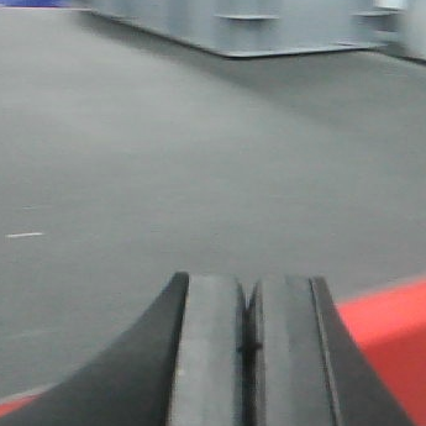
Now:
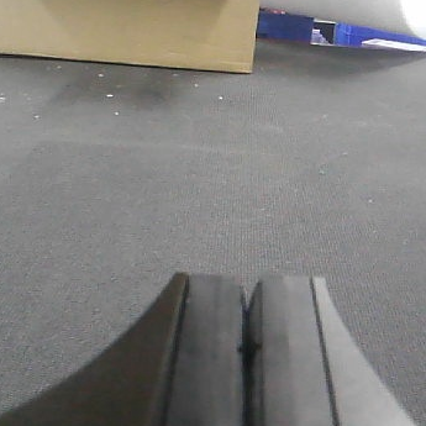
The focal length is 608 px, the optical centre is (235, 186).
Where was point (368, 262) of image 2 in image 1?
[372, 227]
